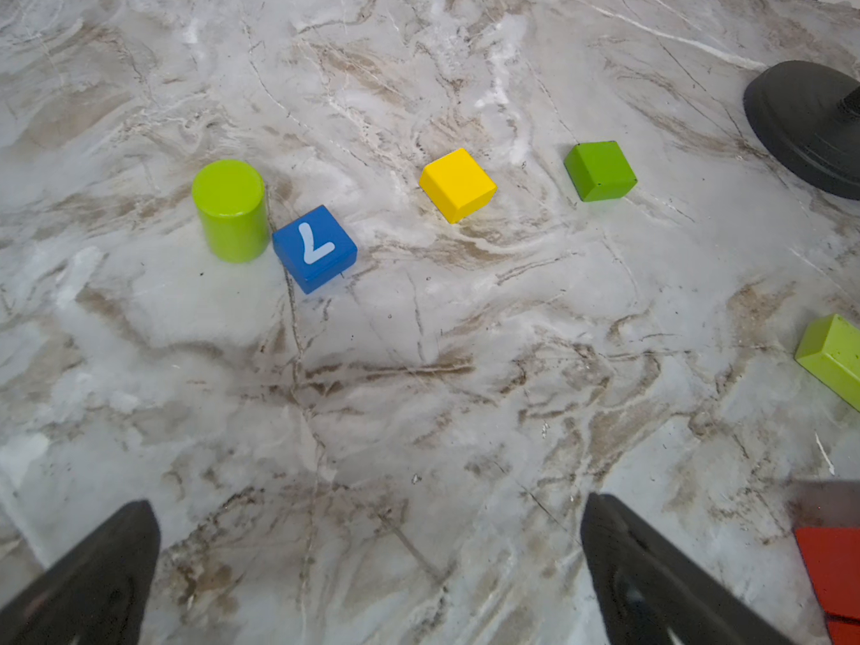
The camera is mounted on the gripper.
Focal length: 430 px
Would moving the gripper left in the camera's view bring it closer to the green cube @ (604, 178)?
no

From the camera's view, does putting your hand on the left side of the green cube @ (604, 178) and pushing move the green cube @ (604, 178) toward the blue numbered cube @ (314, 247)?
no

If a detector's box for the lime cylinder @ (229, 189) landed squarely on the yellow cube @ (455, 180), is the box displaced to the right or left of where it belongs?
right

